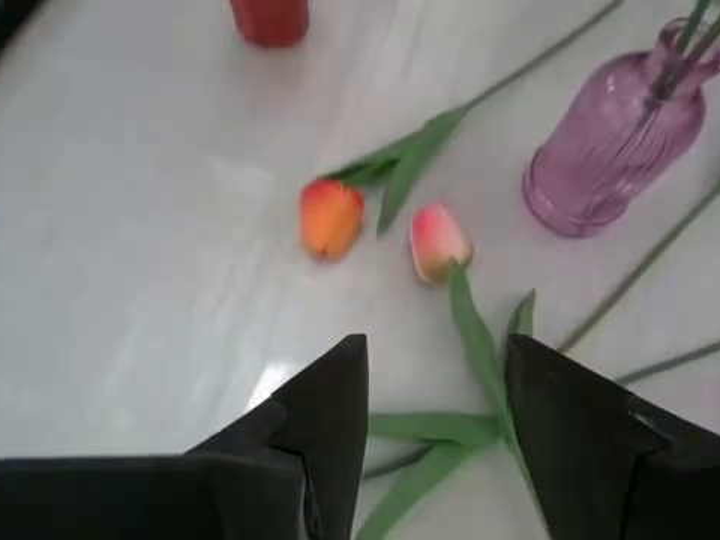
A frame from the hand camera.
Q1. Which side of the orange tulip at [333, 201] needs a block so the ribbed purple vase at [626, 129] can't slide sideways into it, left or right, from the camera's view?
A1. right

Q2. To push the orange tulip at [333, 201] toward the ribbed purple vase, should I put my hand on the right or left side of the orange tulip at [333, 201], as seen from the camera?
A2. left

